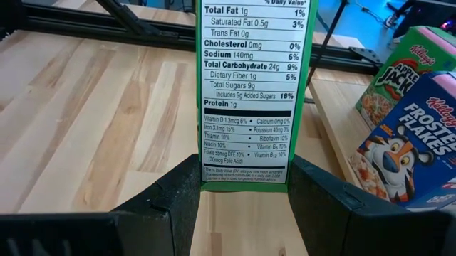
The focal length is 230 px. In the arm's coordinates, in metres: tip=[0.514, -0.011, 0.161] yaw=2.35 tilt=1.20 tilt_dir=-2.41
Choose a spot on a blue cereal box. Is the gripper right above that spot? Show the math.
Blue cereal box: at (402, 161)
Where the gripper would land: (249, 165)
Error right in the picture ≈ 0.149 m
Error up in the picture ≈ 0.058 m
Picture right, in the arm's axes = (cos(yaw), sin(yaw)) = (cos(2.35), sin(2.35)) = (-0.703, 0.711)
Picture up, in the arm's axes = (-sin(yaw), cos(yaw)) = (-0.711, -0.703)
Move = error right × picture right + error up × picture up = 0.149 × (-0.703, 0.711) + 0.058 × (-0.711, -0.703) = (-0.146, 0.065) m
Target = tip + move = (0.514, -0.011) + (-0.146, 0.065) = (0.368, 0.054) m
Length of the move = √((-0.146)² + 0.065²) = 0.160 m
Lined up (within 0.02 m)? 0.160 ≥ 0.02, so no
